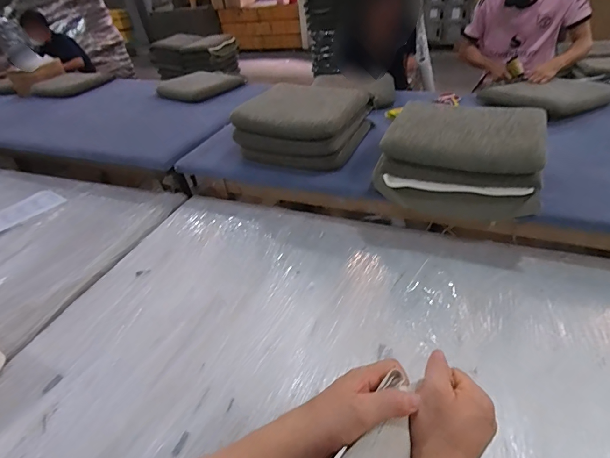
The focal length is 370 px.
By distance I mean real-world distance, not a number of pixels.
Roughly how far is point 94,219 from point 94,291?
16.93 inches

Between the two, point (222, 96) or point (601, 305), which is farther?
point (222, 96)

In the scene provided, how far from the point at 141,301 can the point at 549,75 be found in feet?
6.275

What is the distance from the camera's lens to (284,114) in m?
1.382

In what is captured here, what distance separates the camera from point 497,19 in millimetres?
1804

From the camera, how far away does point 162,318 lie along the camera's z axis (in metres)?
1.073

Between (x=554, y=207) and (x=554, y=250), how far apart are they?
12.9cm

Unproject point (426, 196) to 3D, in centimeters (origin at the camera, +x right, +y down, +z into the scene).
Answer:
(37.2, -9.9, 114.1)

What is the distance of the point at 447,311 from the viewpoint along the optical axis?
3.183 feet

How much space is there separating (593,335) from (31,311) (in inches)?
59.87

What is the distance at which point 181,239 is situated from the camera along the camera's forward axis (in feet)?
4.409

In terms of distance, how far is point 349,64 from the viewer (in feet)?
7.481

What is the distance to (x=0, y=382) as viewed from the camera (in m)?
0.941

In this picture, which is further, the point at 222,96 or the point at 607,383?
the point at 222,96

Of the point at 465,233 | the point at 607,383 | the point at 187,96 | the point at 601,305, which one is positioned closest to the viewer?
the point at 607,383

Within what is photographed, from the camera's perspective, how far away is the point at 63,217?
156.3 cm

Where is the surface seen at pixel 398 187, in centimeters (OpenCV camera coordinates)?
(28.3, -12.7, 113.3)

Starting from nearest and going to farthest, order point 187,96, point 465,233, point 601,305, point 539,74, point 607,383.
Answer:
point 607,383
point 601,305
point 465,233
point 539,74
point 187,96

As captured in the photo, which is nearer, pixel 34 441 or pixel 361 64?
pixel 34 441

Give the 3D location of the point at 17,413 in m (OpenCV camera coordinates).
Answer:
(-0.676, 0.435, 0.879)

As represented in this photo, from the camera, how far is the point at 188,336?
3.319 feet

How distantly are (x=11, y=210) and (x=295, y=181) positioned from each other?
1.312 metres

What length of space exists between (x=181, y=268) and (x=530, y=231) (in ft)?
3.612
